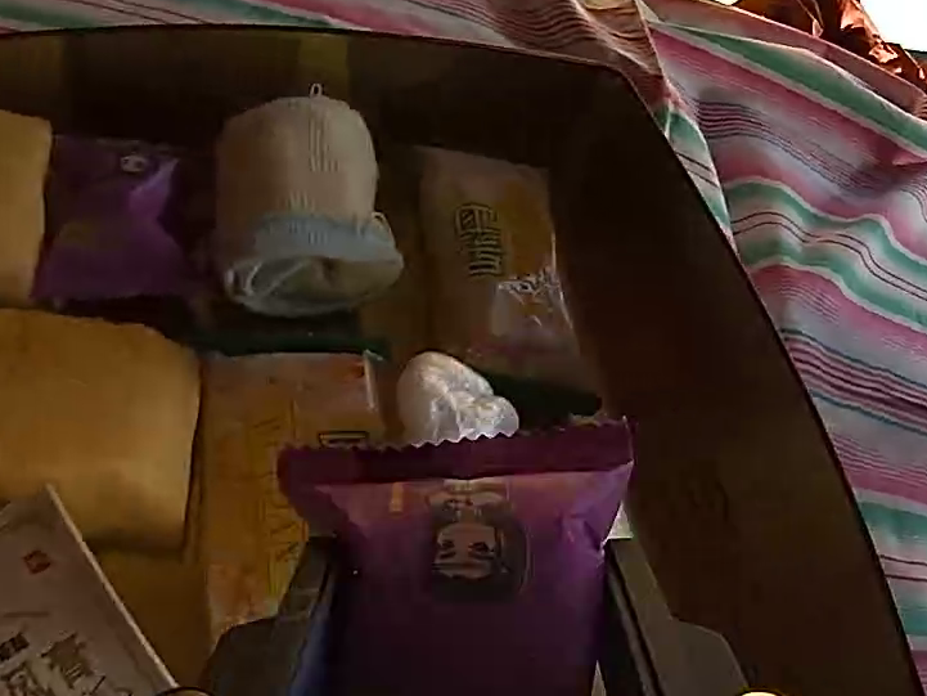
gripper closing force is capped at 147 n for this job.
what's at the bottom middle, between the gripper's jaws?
it's a purple packet with a cartoon face on it.
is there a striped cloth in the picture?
yes, there is
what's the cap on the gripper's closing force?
the closing force is capped at 147 n.
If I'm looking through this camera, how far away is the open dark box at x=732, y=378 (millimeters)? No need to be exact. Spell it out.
two hundred sixty-one millimetres
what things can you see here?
purple packets, a rolled pale cloth, yellowish packets, yellow bundles, a white printed item, striped fabric, gripper jaws
